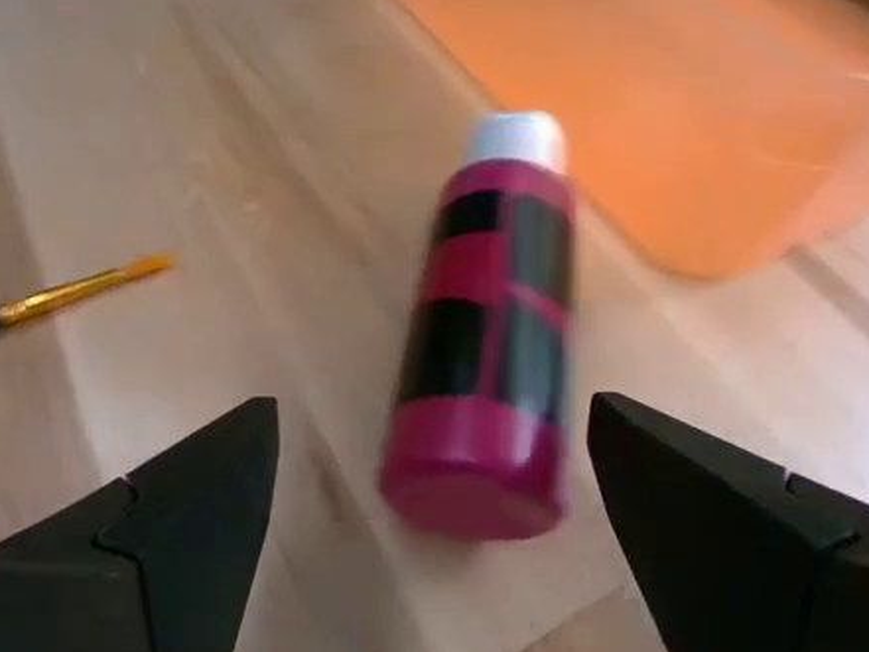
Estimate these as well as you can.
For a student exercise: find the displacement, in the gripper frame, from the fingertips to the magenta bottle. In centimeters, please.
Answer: right: 0.7, up: 1.0, forward: 0.4
